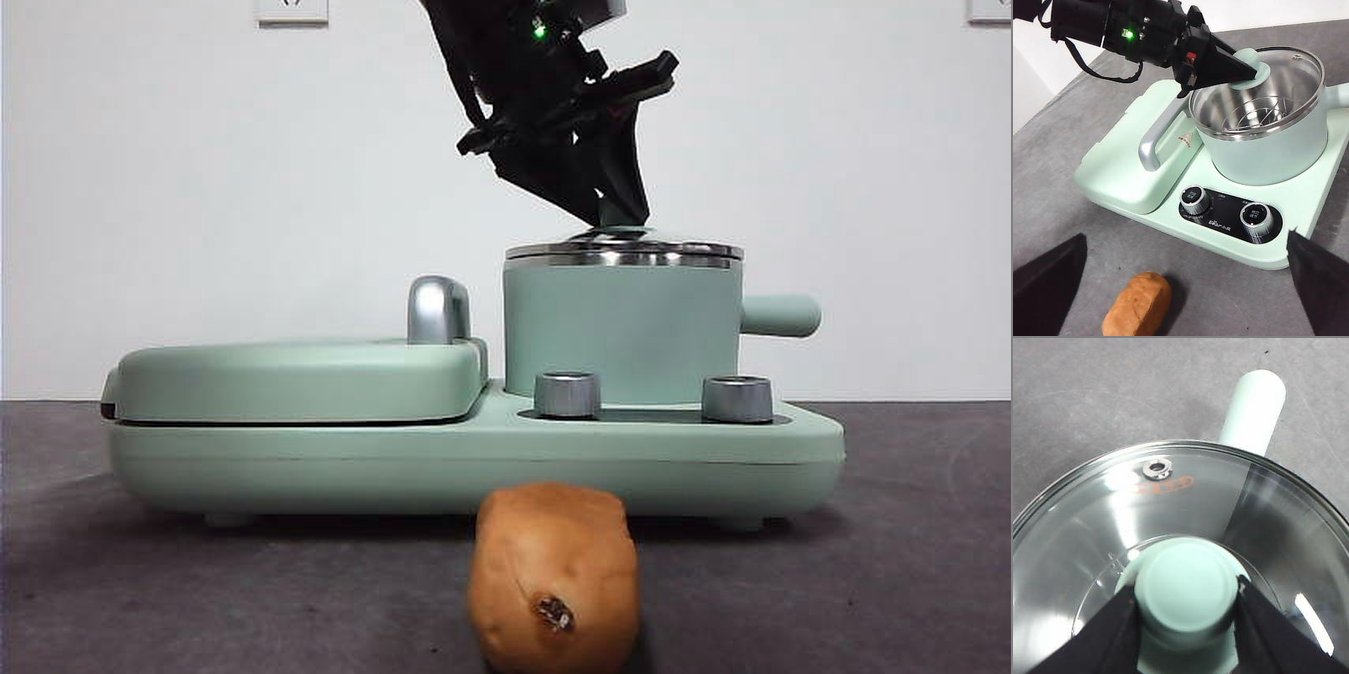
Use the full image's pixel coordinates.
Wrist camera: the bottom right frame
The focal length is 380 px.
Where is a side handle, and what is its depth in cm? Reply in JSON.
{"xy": [1254, 408], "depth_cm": 22.2}
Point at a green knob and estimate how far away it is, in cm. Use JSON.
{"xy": [1188, 591], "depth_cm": 10.6}
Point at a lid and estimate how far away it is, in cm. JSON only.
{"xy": [1063, 548], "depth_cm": 16.8}
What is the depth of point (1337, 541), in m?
0.167
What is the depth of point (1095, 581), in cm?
17.6
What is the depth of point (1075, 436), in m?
0.351
